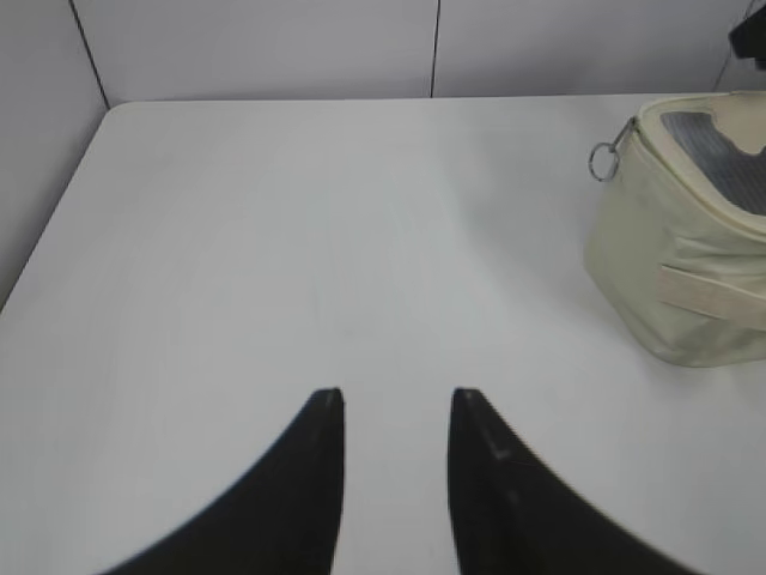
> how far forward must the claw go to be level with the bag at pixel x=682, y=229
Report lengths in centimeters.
25.8 centimeters
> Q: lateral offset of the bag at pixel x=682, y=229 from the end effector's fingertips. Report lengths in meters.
right 0.182 meters
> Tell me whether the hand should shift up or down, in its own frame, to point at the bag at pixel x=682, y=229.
down
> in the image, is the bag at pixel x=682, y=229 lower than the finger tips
no
